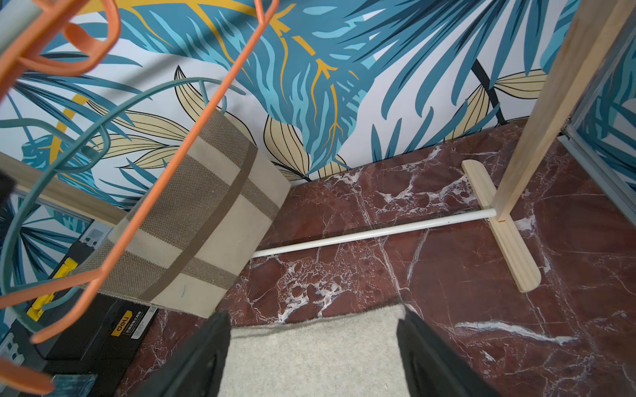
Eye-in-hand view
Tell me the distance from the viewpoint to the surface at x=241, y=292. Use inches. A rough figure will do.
20 in
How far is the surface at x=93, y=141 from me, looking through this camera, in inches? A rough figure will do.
19 in
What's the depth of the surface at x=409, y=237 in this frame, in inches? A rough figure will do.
17 in
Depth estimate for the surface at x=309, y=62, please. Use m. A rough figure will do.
0.37 m
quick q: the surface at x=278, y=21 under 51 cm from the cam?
Yes
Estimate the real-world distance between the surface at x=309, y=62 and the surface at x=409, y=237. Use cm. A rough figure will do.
34 cm
